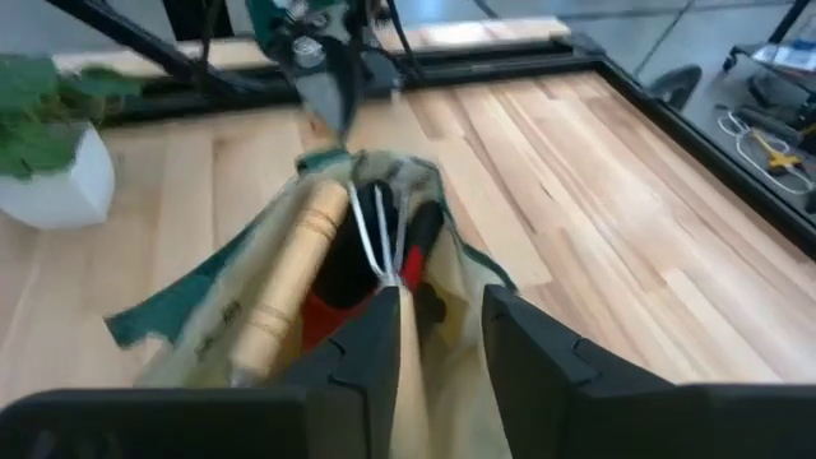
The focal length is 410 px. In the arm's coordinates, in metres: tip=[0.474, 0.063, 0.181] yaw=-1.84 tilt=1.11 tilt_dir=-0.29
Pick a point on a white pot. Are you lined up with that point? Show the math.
White pot: at (58, 179)
Where the gripper would land if it went straight down: below the picture
Error right in the picture ≈ -0.267 m
Error up in the picture ≈ 0.176 m
Picture right, in the arm's axes = (cos(yaw), sin(yaw)) = (cos(-1.84), sin(-1.84)) = (-0.266, -0.964)
Picture up, in the arm's axes = (-sin(yaw), cos(yaw)) = (0.964, -0.266)
Move = error right · picture right + error up · picture up = -0.267 · (-0.266, -0.964) + 0.176 · (0.964, -0.266) = (0.241, 0.211) m
New position = tip + move = (0.474, 0.063) + (0.241, 0.211) = (0.715, 0.274) m
Distance to move = √(0.241² + 0.211²) = 0.320 m
Lined up (within 0.02 m)? 0.320 ≥ 0.02, so no
